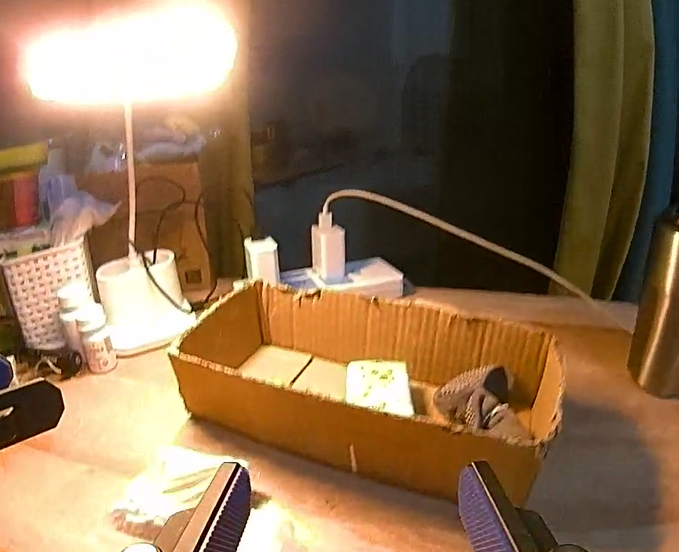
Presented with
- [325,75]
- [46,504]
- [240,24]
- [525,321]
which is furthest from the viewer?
[325,75]

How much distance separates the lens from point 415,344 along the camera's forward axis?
0.343 metres

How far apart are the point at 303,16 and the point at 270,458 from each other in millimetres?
740

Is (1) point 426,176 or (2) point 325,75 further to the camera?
(1) point 426,176

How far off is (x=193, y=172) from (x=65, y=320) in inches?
8.32

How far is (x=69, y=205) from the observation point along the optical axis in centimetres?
39.8

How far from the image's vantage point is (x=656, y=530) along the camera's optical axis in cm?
18.9

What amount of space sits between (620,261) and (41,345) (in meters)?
1.066

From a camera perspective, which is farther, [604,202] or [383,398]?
[604,202]

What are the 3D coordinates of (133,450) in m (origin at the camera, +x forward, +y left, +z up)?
(0.284, 0.156, -0.124)

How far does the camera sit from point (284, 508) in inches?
9.40

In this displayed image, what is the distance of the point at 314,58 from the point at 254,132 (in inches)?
10.13

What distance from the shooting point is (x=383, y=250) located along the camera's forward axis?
0.888m

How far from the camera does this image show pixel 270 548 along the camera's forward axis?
177mm

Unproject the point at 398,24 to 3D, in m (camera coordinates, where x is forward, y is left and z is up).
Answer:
(0.752, -0.106, 0.496)

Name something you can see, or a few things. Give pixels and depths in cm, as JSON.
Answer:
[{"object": "shallow cardboard box", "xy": [360, 443], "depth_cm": 24.3}, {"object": "pale yellow-green packet", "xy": [380, 386], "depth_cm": 30.5}]

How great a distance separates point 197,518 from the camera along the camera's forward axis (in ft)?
0.265

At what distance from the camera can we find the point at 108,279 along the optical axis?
41.4 cm
